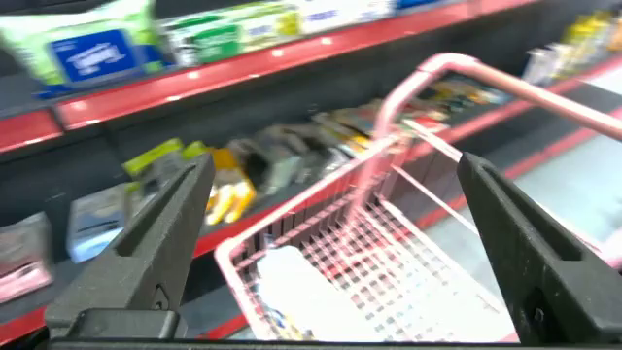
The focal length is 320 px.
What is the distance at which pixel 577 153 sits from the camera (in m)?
1.649

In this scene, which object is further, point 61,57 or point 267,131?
point 267,131

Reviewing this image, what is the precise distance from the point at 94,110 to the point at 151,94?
8.2 cm

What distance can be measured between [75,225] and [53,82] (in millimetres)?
453

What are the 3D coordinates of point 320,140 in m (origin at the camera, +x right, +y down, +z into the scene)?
(0.032, -0.110, 0.954)

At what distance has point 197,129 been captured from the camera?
920 millimetres

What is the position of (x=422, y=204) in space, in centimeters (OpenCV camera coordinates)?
(43.3, 10.2, 124.2)

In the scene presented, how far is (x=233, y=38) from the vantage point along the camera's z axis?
530 millimetres

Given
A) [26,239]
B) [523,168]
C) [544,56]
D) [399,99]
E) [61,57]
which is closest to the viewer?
[61,57]

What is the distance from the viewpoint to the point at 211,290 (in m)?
1.105

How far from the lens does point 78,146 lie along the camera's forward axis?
810 millimetres

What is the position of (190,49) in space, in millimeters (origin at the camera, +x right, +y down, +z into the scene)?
(-185, -202, 506)

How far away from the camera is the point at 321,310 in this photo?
0.475m

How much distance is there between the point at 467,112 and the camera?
1074 mm

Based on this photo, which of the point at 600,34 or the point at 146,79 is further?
the point at 600,34

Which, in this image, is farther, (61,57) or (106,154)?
(106,154)

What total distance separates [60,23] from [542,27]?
5.253 feet

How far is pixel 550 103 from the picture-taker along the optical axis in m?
0.499

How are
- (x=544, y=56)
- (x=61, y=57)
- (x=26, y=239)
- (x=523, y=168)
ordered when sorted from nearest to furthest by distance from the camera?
(x=61, y=57) → (x=26, y=239) → (x=544, y=56) → (x=523, y=168)

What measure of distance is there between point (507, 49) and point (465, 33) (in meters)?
0.292

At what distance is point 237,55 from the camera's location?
54.8cm

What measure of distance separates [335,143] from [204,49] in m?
0.513

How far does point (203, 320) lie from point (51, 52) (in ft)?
2.856
